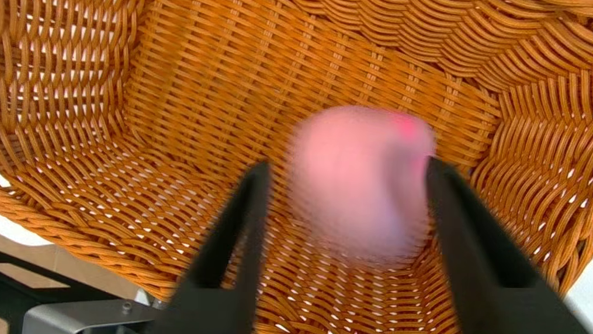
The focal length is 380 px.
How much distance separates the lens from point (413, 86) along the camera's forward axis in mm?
285

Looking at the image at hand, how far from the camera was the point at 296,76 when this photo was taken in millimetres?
292

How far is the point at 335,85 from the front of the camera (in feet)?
0.954

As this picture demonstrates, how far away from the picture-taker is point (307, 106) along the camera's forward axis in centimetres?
29.5

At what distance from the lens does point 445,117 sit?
28.6 centimetres

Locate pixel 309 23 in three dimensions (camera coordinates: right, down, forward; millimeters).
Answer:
(9, -106, 286)

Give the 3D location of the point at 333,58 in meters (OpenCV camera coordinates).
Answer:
(0.027, -0.080, 0.288)

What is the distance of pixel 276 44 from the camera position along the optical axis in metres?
0.288

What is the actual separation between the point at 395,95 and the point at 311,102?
0.064 metres

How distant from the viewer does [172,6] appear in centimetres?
28.9

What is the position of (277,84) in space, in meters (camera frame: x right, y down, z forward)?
(-0.014, -0.062, 0.294)

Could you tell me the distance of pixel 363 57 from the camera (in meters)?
0.286

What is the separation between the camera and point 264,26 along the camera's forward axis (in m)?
0.287
